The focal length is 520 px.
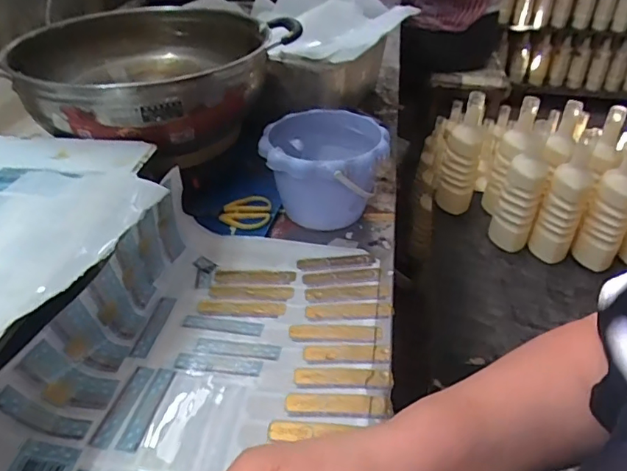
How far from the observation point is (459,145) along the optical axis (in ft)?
3.50

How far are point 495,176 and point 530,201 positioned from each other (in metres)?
0.15

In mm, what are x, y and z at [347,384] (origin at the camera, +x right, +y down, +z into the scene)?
(31, 135, 468)

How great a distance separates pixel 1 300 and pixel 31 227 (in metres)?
0.10

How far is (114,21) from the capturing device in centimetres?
81.6

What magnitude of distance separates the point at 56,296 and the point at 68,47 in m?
0.65

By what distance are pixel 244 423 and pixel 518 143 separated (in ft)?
2.75

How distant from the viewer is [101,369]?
0.48 m

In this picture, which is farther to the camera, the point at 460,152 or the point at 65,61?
the point at 460,152

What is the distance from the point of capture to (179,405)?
0.45m

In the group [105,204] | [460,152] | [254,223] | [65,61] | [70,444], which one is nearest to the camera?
[70,444]

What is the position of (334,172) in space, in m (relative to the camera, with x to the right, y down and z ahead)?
(0.023, -0.069, 0.569)

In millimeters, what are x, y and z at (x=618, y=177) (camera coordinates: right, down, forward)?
(535, -101, 908)

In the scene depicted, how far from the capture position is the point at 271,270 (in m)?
0.61

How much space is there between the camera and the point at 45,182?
50.9cm

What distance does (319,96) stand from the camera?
78.5 cm

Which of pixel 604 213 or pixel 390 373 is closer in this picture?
pixel 390 373

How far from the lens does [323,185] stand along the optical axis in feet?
1.94

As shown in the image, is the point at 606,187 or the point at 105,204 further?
the point at 606,187

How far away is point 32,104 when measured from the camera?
0.60 meters

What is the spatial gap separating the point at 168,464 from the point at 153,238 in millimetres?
236

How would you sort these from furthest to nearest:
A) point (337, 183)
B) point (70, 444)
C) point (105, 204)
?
point (337, 183) → point (105, 204) → point (70, 444)

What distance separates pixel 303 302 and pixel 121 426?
0.21m
